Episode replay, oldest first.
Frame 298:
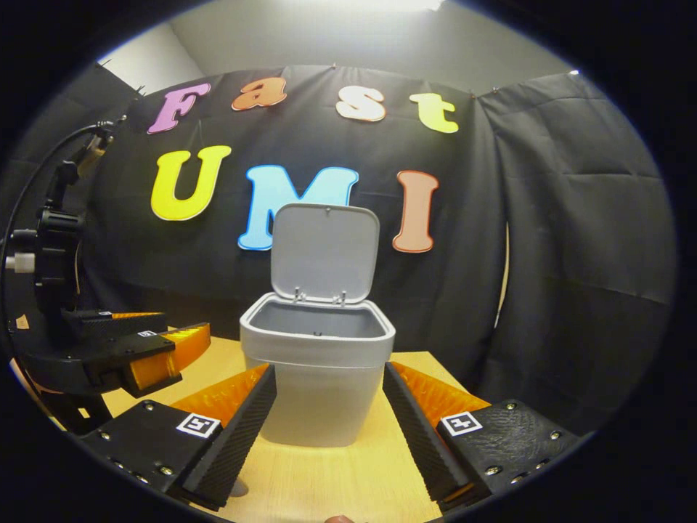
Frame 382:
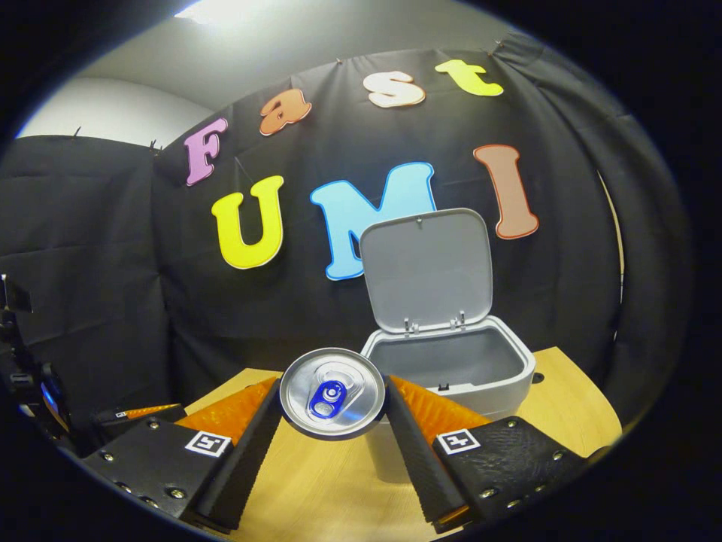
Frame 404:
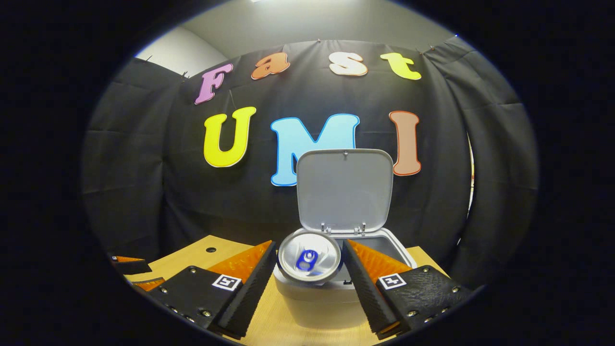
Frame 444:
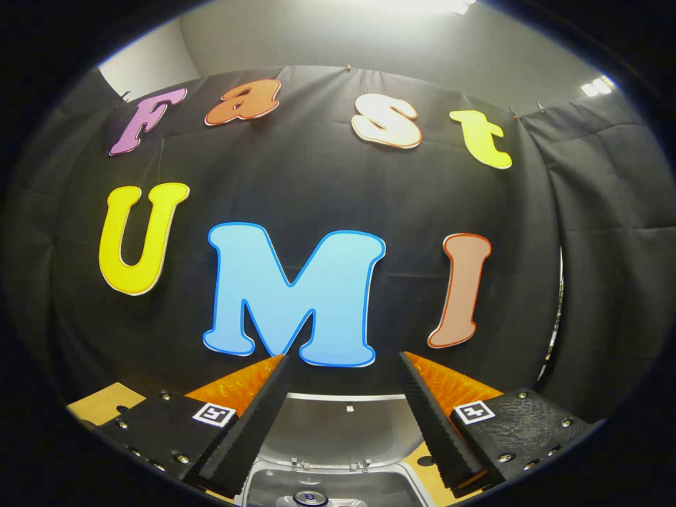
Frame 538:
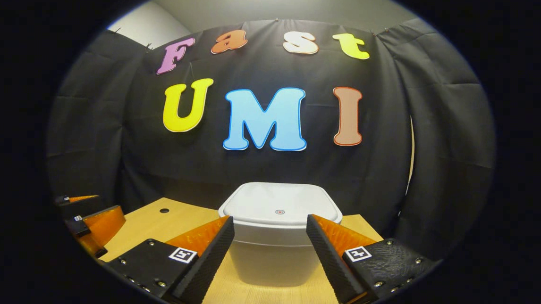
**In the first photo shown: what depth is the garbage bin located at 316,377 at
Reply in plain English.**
Roughly 8.9 inches from the viewpoint.

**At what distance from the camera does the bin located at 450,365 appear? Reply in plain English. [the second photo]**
I'd estimate 14.9 inches.

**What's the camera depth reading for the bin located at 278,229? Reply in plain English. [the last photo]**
Looks like 7.4 inches.

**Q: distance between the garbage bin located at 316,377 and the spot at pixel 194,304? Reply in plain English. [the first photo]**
Looks like 25.2 inches.

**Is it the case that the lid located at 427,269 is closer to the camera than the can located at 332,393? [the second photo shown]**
no

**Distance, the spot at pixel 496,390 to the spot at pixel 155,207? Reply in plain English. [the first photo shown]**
Somewhere around 55.9 inches.

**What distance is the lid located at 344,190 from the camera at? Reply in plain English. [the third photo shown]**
11.7 inches or so.

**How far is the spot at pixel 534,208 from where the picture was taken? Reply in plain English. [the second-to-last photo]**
Maybe 18.8 inches.

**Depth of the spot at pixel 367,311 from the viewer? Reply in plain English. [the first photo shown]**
16.7 inches or so.

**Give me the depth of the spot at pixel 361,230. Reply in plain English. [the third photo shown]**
Maybe 12.4 inches.

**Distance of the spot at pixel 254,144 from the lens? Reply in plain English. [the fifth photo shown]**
It's about 24.5 inches away.

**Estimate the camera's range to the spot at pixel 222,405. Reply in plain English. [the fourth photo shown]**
The spot at pixel 222,405 sits about 2.8 inches away.

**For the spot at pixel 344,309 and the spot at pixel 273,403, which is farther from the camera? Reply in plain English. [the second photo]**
Farther: the spot at pixel 344,309

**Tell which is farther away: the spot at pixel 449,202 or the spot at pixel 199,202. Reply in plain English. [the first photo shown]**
The spot at pixel 449,202 lies farther out.

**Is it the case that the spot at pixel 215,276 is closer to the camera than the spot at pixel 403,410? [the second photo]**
no

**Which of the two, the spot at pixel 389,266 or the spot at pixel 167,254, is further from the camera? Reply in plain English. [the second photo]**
The spot at pixel 167,254.

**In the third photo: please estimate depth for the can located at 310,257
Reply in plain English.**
About 4.6 inches.

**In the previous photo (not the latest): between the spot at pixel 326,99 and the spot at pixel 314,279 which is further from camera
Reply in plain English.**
The more distant is the spot at pixel 326,99.

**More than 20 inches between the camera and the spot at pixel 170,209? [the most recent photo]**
yes

